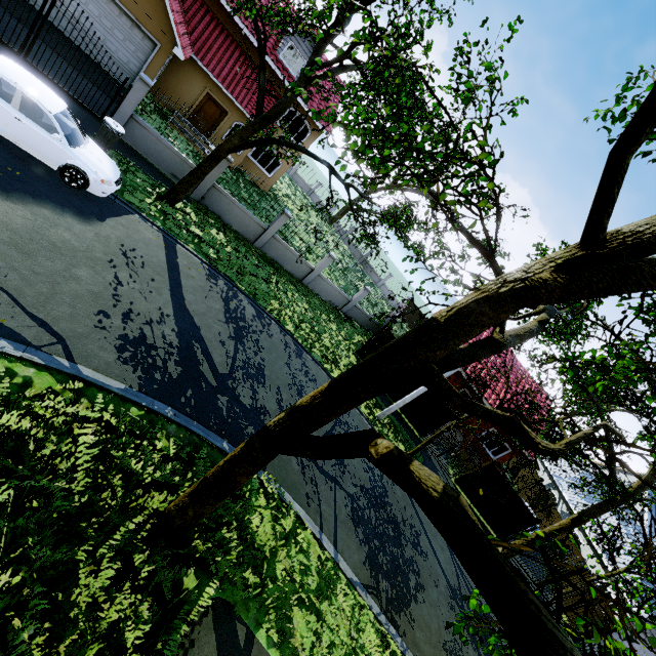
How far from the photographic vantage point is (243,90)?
19734 millimetres

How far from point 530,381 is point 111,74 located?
3201 cm

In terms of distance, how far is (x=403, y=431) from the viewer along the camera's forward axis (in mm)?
17531

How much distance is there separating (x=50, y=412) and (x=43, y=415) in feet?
0.42

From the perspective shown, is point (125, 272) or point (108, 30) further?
point (108, 30)

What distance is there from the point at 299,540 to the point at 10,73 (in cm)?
1329

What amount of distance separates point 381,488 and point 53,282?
38.9 ft

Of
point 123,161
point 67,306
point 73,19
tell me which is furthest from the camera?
point 73,19

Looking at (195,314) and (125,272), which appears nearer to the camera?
(125,272)

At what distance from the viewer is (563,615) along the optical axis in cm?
1886

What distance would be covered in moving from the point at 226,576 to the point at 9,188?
384 inches

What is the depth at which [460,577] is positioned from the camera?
12852mm

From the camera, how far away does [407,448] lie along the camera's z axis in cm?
1656

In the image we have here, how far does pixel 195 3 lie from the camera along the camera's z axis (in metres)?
17.8

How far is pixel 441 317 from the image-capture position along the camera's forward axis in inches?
120

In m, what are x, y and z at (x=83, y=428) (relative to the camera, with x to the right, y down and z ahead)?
(-4.22, 1.74, 5.67)

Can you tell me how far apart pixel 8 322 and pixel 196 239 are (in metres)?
7.83

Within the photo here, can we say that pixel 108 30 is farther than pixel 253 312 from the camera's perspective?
Yes

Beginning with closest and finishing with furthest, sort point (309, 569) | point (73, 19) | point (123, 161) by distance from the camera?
point (309, 569), point (123, 161), point (73, 19)

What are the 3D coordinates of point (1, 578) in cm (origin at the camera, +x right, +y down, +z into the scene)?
(-382, 293, 384)

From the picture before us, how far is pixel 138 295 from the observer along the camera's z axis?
874cm

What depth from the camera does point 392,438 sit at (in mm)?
15953

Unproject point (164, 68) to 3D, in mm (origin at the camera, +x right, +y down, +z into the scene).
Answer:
(-8427, -13393, 16906)
